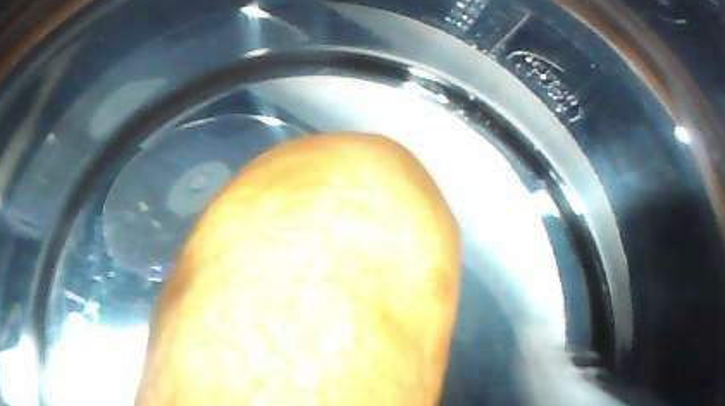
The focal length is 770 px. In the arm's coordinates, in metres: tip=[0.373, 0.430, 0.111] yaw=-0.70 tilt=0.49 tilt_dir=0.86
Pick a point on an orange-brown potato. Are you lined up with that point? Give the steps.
Orange-brown potato: pixel (293, 384)
Going straight down, the gripper lands at: (271, 360)
Error right in the picture ≈ 0.003 m
Error up in the picture ≈ -0.002 m
Picture right, in the arm's axes = (cos(yaw), sin(yaw)) = (cos(-0.70), sin(-0.70)) = (0.765, -0.644)
Picture up, in the arm's axes = (-sin(yaw), cos(yaw)) = (0.644, 0.765)
Move = error right × picture right + error up × picture up = 0.003 × (0.765, -0.644) + (-0.002) × (0.644, 0.765) = (0.001, -0.003) m
New position = tip + move = (0.373, 0.430) + (0.001, -0.003) = (0.374, 0.427) m
Length of the move = √(0.001² + (-0.003)²) = 0.003 m
Lined up (within 0.02 m)? 0.003 < 0.02, so yes
